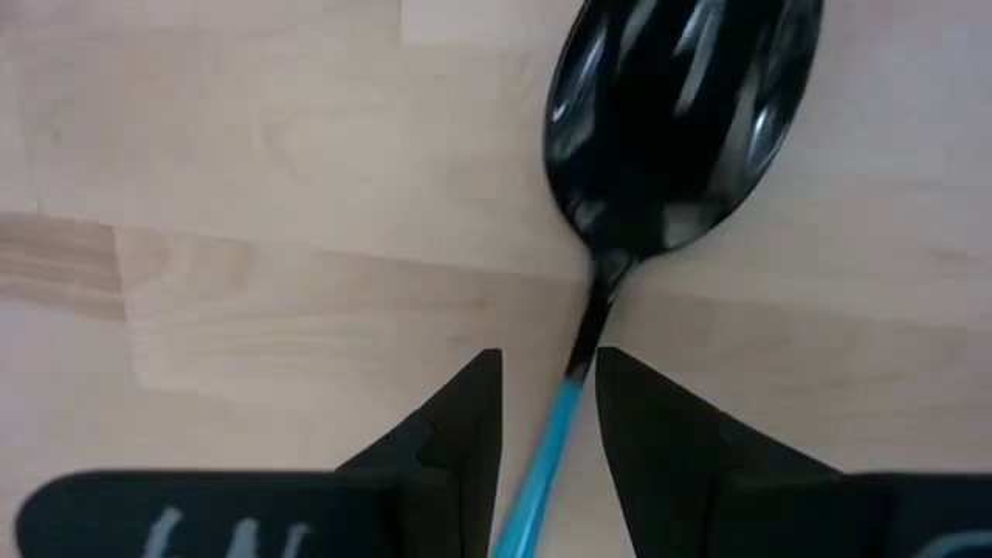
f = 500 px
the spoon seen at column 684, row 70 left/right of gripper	right
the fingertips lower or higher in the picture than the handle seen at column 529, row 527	higher
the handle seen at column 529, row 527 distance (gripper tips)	0.05 m
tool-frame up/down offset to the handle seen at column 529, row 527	0.05 m down
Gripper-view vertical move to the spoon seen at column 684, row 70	up
